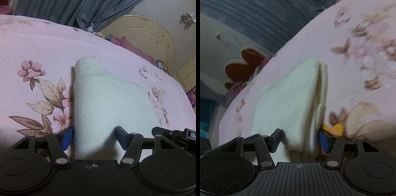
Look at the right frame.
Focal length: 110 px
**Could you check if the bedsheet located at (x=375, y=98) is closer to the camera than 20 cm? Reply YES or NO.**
YES

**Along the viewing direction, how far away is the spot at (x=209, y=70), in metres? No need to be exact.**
That's 1.79 m.

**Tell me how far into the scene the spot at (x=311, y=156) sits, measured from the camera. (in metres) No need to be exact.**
Somewhere near 0.12 m.

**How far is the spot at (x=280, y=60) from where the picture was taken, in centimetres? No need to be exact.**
38 cm or so.

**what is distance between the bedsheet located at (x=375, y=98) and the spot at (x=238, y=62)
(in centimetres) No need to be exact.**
Roughly 205 cm in a straight line.

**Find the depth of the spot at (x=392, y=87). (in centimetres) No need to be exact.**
Close to 10 cm.

